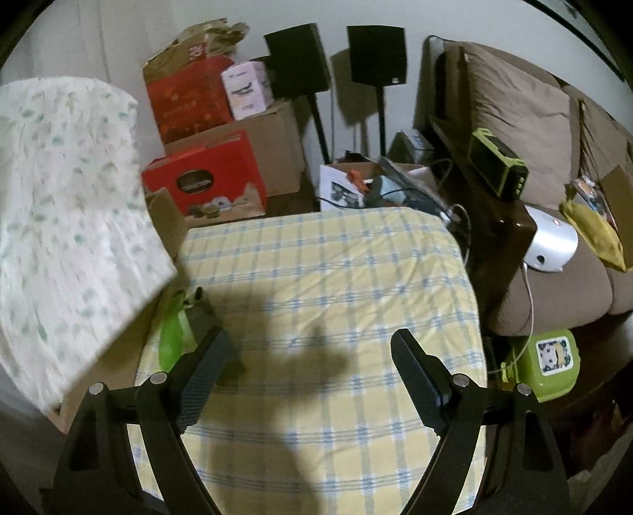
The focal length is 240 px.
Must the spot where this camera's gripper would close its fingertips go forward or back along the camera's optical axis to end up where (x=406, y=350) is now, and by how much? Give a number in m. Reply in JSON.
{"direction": "back", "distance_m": 0.037}

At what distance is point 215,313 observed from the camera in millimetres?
267

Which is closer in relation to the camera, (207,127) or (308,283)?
(308,283)

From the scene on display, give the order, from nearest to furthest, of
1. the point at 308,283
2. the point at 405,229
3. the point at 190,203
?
the point at 308,283, the point at 405,229, the point at 190,203

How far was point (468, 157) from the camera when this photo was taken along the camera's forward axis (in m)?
0.425

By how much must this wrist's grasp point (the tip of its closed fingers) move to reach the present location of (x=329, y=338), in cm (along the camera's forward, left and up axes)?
(9.9, -1.7, -3.7)

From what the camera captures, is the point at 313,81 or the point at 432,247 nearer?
the point at 432,247

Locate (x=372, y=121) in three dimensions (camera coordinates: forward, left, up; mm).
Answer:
(872, -257, 593)

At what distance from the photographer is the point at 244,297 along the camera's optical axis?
27.7 centimetres

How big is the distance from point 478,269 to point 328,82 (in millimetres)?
629

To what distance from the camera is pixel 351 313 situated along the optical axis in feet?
0.798

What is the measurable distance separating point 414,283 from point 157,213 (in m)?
0.354

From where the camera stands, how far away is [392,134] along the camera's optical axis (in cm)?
90.7

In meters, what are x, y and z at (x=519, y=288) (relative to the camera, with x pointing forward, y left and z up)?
(0.388, -0.461, -0.058)

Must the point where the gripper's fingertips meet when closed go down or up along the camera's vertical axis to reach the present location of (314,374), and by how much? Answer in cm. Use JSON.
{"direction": "down", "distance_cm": 6.6}

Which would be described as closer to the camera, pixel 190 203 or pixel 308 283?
pixel 308 283

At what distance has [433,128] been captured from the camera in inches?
27.19

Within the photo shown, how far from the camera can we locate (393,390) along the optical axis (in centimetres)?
18.4

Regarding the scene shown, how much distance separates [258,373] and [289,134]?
625mm

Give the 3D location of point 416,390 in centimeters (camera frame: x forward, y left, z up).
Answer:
(7.7, -4.0, -4.8)

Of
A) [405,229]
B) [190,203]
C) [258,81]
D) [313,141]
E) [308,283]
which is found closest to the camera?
[308,283]

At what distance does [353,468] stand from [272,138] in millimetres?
680

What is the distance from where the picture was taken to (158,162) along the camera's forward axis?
0.551 meters

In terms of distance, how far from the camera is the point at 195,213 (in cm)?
65.7

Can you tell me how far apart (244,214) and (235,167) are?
0.152m

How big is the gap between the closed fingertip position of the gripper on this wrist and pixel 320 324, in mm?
114

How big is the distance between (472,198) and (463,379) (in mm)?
522
